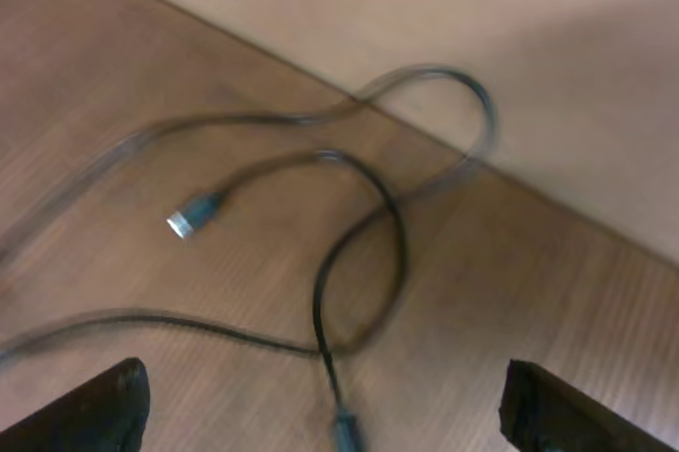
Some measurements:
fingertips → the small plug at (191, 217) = 15 cm
